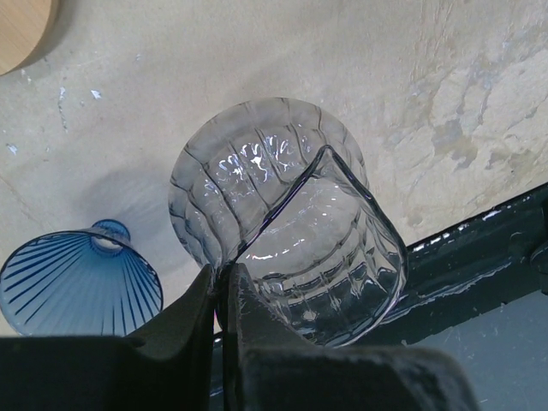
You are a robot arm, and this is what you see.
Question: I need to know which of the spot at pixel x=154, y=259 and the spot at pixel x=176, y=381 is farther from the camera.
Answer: the spot at pixel x=154, y=259

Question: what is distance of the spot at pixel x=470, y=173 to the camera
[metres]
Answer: around 0.319 m

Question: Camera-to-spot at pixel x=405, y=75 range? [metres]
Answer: around 0.272 m

